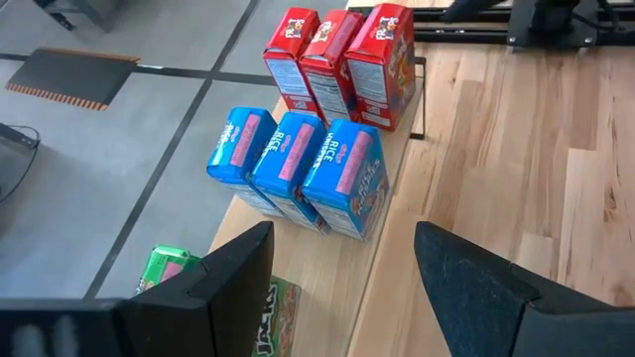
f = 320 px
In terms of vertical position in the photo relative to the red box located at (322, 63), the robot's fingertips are further down.
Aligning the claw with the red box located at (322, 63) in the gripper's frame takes 0.3 inches to the left and 2.2 inches up.
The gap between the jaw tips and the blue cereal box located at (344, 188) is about 5.4 inches.
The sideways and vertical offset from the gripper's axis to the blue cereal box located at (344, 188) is 0.3 inches to the right and 1.3 inches down.
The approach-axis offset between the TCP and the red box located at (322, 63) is 9.3 inches.
